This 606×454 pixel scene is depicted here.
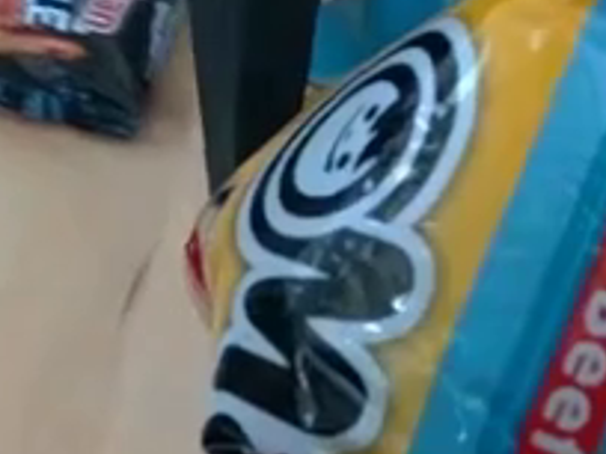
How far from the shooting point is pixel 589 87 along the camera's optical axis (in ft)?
0.230

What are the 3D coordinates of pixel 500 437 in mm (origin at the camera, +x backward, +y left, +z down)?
(-69, -14, 15)

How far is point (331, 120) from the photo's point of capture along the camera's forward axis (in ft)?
0.273

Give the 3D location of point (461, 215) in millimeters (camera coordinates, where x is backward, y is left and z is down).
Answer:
(-72, -12, -1)

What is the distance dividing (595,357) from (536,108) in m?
0.019

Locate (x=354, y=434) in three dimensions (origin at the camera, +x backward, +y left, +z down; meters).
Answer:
(-0.072, -0.004, 0.016)

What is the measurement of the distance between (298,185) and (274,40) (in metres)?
0.047

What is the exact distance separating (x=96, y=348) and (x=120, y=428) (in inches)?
1.20

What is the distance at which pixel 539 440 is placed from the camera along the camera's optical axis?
6.9 centimetres

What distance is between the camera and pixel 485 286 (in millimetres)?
71

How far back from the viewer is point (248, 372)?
78mm

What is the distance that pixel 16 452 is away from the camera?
270mm

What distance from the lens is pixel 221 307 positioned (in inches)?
3.26

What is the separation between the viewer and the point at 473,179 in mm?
72

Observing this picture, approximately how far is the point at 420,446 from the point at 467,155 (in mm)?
22

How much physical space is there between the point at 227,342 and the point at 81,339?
0.747 feet

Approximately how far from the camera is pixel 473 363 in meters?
0.070
